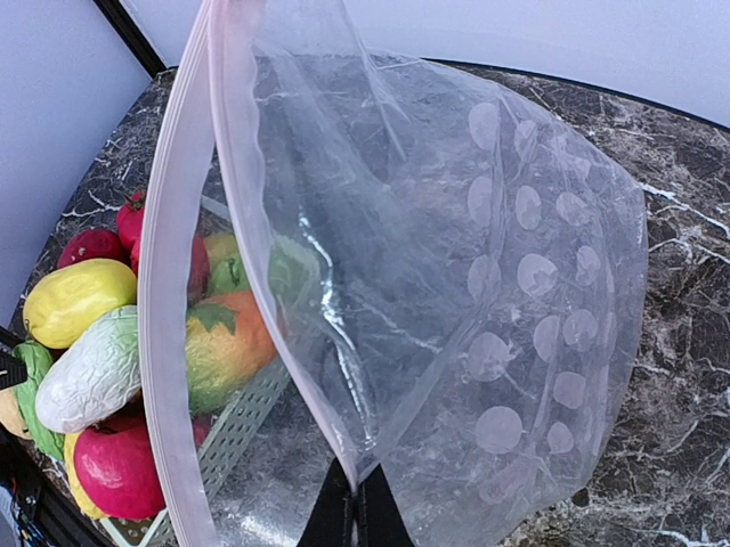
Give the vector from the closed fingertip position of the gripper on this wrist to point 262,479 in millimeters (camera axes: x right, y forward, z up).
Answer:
(-82, 215, -130)

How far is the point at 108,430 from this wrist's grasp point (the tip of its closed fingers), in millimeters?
206

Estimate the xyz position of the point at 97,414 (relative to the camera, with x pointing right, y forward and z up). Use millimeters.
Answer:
(-167, 204, -91)

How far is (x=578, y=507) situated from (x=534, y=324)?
0.542ft

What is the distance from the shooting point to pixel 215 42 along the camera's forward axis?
7.6 cm

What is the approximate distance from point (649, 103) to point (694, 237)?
7.96 inches

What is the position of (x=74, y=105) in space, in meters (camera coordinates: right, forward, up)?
(-0.520, 0.549, 0.314)

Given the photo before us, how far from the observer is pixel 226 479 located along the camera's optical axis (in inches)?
12.37

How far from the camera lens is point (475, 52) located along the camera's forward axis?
1.509 ft

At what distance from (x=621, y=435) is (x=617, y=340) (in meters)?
0.09

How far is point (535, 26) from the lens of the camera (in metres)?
0.39

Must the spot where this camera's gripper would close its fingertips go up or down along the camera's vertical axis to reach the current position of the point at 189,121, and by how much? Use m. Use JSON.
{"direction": "up", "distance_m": 0.088}

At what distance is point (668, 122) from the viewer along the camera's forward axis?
355 mm

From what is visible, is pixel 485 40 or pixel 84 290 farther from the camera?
pixel 485 40

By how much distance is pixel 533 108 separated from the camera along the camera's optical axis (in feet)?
1.36

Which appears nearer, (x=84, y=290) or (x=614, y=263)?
(x=84, y=290)

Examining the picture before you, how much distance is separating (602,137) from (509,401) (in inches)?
12.39

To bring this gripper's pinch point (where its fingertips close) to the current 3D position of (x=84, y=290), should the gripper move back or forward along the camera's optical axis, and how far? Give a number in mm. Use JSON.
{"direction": "forward", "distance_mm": 128}

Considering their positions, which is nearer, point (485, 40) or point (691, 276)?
point (691, 276)

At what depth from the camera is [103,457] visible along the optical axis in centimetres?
19.2

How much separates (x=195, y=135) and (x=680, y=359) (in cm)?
39.1

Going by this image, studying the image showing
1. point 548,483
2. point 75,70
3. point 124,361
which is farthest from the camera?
point 75,70

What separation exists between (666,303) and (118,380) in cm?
44.4

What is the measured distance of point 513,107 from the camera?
422 mm

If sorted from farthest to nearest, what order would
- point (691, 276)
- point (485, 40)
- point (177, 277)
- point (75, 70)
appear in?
point (75, 70)
point (485, 40)
point (691, 276)
point (177, 277)

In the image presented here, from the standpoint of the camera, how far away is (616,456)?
0.25 m

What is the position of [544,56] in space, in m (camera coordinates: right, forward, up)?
(0.252, 0.420, 0.289)
